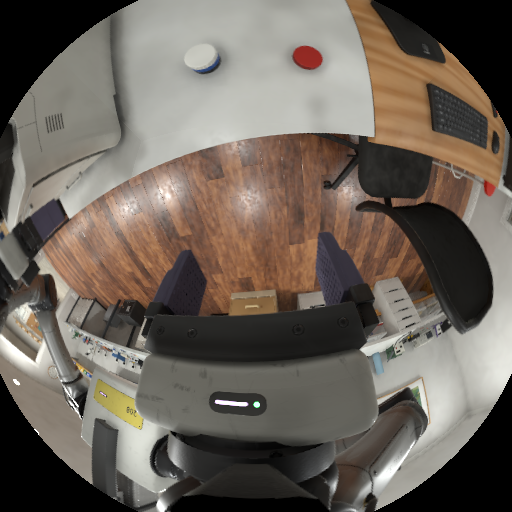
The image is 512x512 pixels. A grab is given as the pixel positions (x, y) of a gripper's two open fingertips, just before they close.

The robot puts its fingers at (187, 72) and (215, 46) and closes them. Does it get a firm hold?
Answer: Yes

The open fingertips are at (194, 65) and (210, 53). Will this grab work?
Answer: No

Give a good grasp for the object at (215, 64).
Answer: [[187, 72], [223, 50]]

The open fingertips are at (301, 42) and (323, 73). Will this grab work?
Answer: Yes

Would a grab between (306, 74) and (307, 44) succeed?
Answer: Yes

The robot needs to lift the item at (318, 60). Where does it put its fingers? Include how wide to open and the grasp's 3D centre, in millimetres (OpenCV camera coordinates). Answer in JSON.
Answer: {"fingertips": [[288, 49], [324, 69]], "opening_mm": 75, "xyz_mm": [90, -352, 142]}

